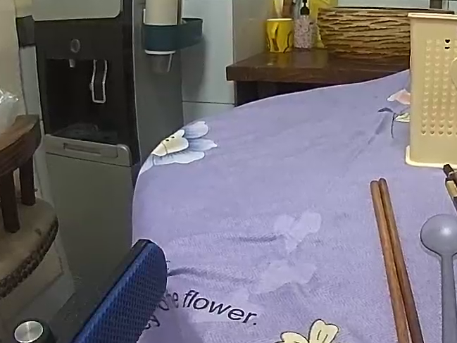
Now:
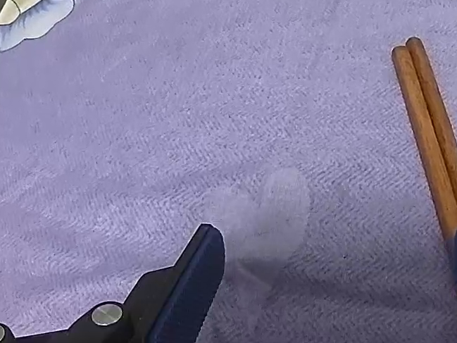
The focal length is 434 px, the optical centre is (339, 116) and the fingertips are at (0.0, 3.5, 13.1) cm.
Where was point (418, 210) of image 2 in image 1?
[370, 229]
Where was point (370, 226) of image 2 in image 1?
[346, 231]
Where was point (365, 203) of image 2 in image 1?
[345, 225]
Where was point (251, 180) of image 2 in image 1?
[295, 214]
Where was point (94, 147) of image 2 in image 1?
[219, 203]
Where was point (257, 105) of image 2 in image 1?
[301, 197]
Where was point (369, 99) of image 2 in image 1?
[354, 199]
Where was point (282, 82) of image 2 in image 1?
[314, 192]
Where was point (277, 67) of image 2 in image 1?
[312, 187]
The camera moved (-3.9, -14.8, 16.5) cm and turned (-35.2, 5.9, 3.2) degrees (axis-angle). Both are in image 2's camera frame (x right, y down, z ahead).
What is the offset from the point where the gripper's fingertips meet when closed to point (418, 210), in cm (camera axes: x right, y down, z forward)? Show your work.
In image 1: (370, 229)
Lens distortion: small
Without the rotation = (370, 229) rotated by (35.2, -5.9, -3.2) degrees = (323, -48)
Disparity in y = -48 - 210 = -258 px
Pixels from centre = -48 - 116 = -164 px
Depth = (focal length * move down - pixels from centre * move ahead) / disparity = (434 * (-14.8) - (-164) * 16.5) / (-258) = (-6423.2 - (-2706)) / (-258) = -3717.2 / (-258) = 14.4 cm
Right of the camera = (x - centre x) * depth / focal length = (418 - 339) * 14.4 / 434 = 2.6 cm
Down from the camera = (y - centre y) * depth / focal length = (210 - 116) * 14.4 / 434 = 3.1 cm
Offset = (right, down, depth) - fingertips = (2.6, 3.1, 14.4) - (0.0, 3.5, 13.1) = (2.6, -0.4, 1.3) cm
Between the fingers? maybe
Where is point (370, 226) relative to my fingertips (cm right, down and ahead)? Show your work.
In image 1: (346, 231)
Lens distortion: small
Without the rotation = (346, 231) rotated by (35.2, -5.9, -3.2) degrees = (298, -44)
Disparity in y = -44 - 226 = -270 px
Pixels from centre = -44 - 116 = -160 px
Depth = (focal length * move down - pixels from centre * move ahead) / disparity = (434 * (-14.8) - (-160) * 16.5) / (-270) = (-6423.2 - (-2640)) / (-270) = -3783.2 / (-270) = 14.0 cm
Right of the camera = (x - centre x) * depth / focal length = (370 - 339) * 14.0 / 434 = 1.0 cm
Down from the camera = (y - centre y) * depth / focal length = (226 - 116) * 14.0 / 434 = 3.5 cm
Offset = (right, down, depth) - fingertips = (1.0, 3.5, 14.0) - (0.0, 3.5, 13.1) = (1.0, 0.0, 0.9) cm
Between the fingers? maybe
